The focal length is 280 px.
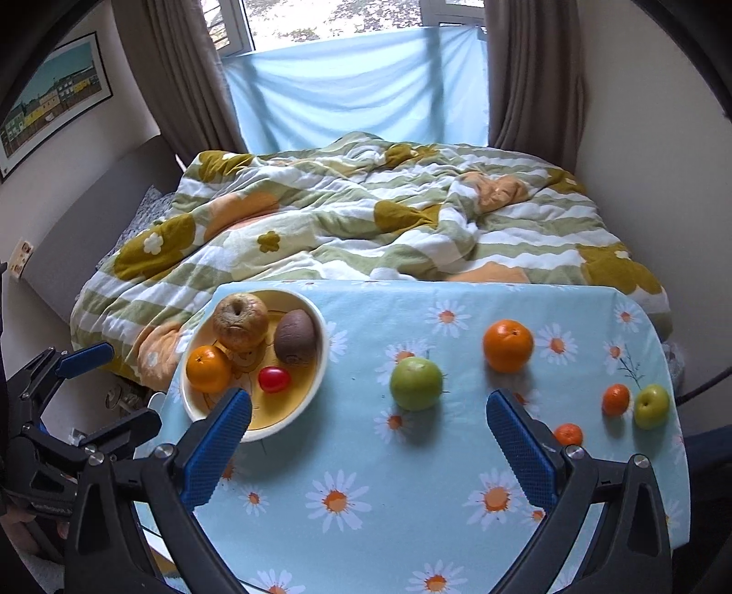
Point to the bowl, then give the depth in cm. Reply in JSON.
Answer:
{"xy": [320, 365], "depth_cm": 27.8}

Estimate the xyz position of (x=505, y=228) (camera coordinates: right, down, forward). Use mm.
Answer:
(391, -237, 697)

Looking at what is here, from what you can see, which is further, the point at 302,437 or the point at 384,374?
the point at 384,374

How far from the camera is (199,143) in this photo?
3.534 ft

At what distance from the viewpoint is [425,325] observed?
1.078 ft

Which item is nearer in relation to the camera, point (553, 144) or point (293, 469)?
point (293, 469)

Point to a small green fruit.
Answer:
[651, 406]

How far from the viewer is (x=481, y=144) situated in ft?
4.01

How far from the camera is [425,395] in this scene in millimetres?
245

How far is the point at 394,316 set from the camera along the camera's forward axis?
343 millimetres

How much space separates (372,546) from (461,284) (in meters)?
0.33

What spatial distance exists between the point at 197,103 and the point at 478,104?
140.0 cm

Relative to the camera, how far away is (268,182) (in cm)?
78.5

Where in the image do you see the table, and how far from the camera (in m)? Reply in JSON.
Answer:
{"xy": [411, 525], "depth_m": 0.201}

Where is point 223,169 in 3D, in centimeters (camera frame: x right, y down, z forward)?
(-53.4, -53.3, 85.1)

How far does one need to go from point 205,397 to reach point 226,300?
12.4cm

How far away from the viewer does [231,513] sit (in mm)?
217

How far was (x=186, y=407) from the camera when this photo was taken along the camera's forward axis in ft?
0.86

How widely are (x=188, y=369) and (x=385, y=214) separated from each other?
0.59 m

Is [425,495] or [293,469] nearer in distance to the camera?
[425,495]
